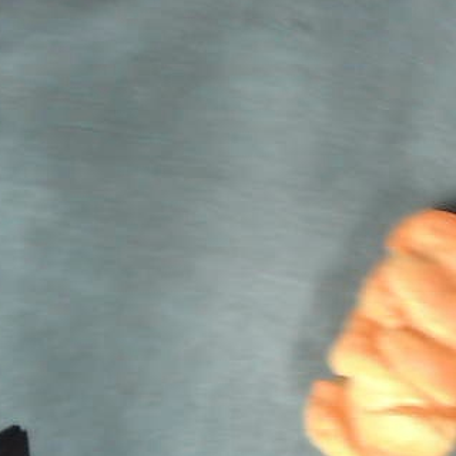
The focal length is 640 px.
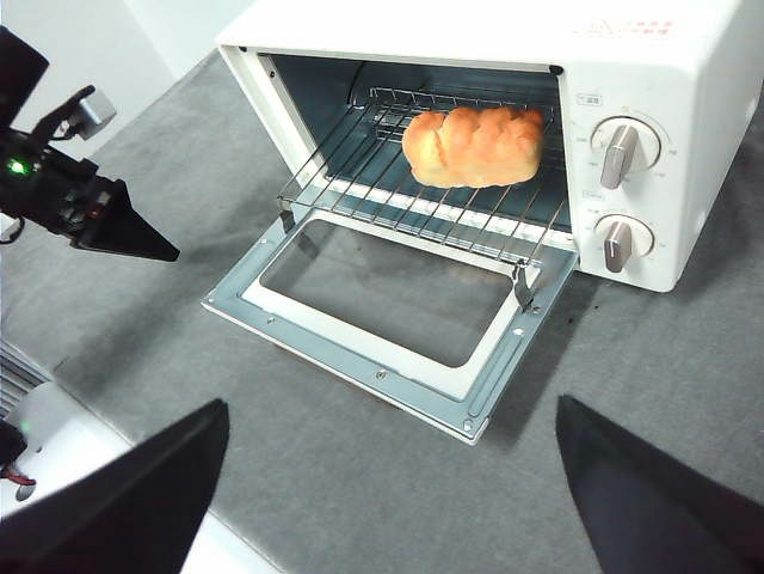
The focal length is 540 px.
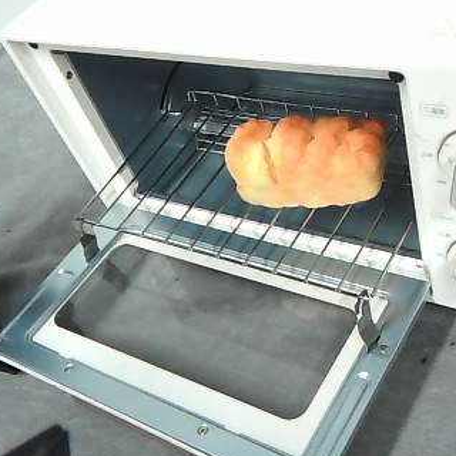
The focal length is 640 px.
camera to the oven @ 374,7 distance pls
321 millimeters

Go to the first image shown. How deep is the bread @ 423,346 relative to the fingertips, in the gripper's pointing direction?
104 millimeters

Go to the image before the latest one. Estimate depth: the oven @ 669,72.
250 millimeters

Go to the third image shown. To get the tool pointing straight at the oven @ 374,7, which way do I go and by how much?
55 millimeters right and 87 millimeters up

